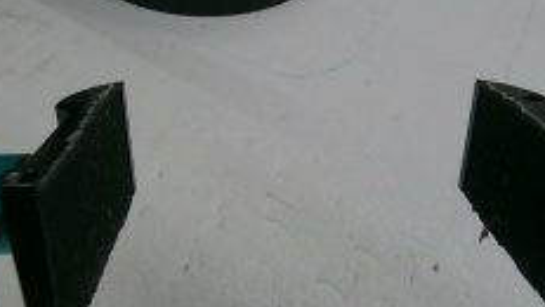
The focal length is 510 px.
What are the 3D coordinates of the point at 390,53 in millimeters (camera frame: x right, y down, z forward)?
(60, -51, 264)

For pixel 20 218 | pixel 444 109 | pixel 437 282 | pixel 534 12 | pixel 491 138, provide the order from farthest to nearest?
pixel 534 12 > pixel 444 109 > pixel 437 282 > pixel 491 138 > pixel 20 218

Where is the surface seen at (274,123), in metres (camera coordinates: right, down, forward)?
(0.001, -0.013, 0.222)

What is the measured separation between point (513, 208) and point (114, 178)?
0.08 meters

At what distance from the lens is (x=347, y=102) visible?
0.23 m

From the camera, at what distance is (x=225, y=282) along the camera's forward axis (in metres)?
0.17

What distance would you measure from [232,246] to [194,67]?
100 millimetres

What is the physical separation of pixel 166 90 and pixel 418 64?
12.6 centimetres

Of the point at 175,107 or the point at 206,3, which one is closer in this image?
the point at 175,107

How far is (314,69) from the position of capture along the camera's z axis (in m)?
0.25

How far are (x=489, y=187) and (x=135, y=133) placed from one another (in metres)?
0.15

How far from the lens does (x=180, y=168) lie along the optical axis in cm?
20.1

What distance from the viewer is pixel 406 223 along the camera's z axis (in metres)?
0.19

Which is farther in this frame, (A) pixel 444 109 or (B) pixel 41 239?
(A) pixel 444 109

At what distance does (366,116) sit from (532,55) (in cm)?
11.0

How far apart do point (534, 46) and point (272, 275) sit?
202 millimetres

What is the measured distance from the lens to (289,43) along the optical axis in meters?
0.26

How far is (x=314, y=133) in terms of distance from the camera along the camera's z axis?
22.0 cm

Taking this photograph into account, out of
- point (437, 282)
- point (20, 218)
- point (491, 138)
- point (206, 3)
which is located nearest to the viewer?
point (20, 218)

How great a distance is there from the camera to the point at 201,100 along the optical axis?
0.748ft

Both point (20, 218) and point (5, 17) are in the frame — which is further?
point (5, 17)

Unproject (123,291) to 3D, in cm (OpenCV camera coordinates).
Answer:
(-4.8, 4.5, 16.5)

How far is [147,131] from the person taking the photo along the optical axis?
0.698ft
